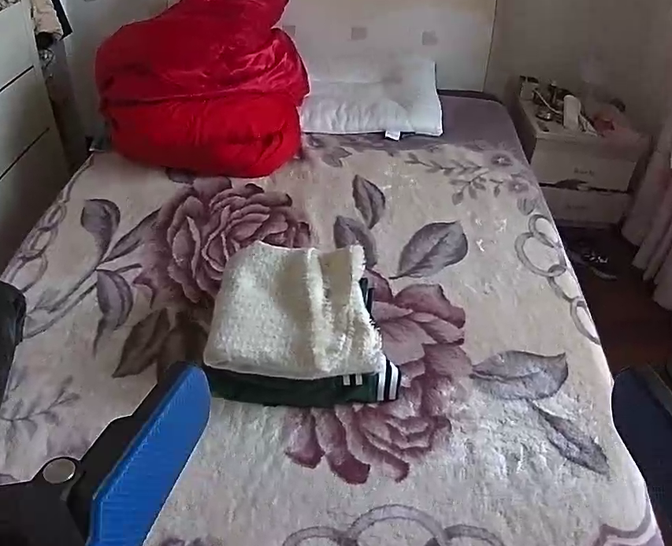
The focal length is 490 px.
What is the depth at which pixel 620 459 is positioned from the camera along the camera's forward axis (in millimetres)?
874

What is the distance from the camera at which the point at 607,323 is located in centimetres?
173.2

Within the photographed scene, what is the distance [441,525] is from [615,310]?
1.393m

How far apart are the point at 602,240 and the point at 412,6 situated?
1378 mm

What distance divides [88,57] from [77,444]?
1.907m

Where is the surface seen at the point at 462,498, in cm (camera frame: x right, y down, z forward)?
(23.1, 44.8, 85.5)

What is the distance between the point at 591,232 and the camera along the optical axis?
2061 millimetres

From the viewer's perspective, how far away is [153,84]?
4.495 ft

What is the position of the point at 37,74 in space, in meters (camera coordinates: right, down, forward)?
(-1.419, -0.847, 1.783)

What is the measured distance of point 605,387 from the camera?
100.1 centimetres

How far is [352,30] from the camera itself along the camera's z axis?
1.759 metres

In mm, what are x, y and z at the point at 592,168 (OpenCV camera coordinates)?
(1074, -435, 1803)

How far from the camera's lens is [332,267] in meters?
1.108

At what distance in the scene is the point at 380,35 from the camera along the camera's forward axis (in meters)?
1.767

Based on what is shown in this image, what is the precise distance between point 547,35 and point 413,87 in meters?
0.671

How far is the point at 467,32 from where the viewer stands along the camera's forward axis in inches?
68.05
